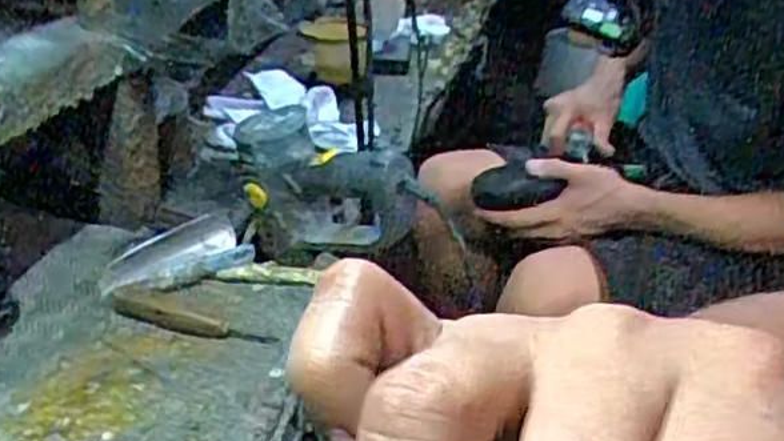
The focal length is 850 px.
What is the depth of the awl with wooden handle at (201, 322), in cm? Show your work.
Edges: (113, 294), (274, 343)
Real size ≈ 13.9 cm
Size in pixels = √((274 − 113)² + (343 − 294)²) = 168 px
Depth = focal length × real size ÷ size in pixels = 850 × 13.9 ÷ 168 = 70.3 cm
